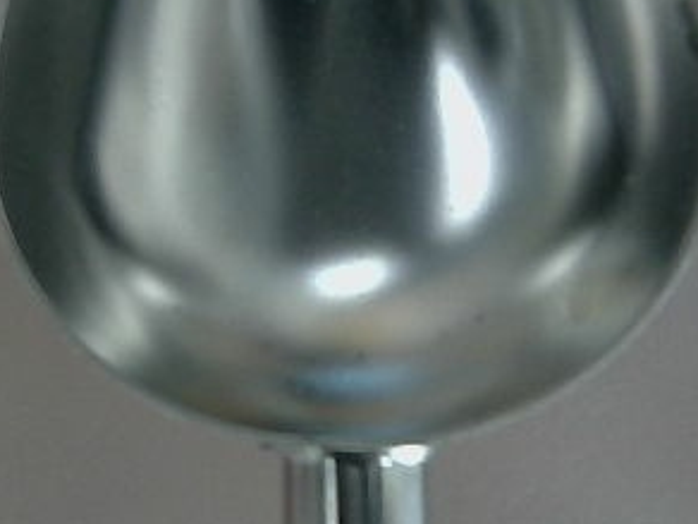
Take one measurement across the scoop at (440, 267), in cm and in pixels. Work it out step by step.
True size ≈ 8.6 cm
Opposite edges: (29, 267), (675, 267)
Size in pixels = 675 - 29 = 646 px
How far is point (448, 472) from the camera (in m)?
0.37
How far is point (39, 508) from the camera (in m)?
0.36
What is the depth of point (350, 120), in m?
0.13
